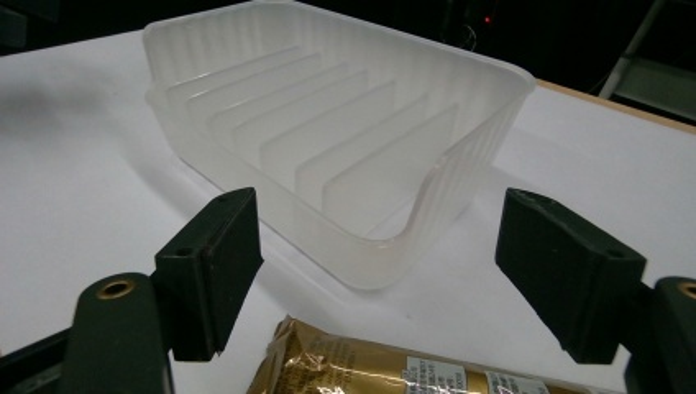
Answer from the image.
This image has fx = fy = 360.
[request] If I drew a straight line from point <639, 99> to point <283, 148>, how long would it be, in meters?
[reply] About 1.703 meters apart.
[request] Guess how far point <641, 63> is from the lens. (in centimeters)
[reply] Close to 133.7 centimeters.
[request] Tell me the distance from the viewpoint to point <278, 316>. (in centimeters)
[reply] Its depth is about 18.6 centimeters.
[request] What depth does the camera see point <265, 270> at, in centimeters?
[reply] Roughly 20.7 centimeters from the viewpoint.
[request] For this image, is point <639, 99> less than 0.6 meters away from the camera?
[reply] No
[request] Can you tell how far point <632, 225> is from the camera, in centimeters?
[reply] Close to 24.6 centimeters.
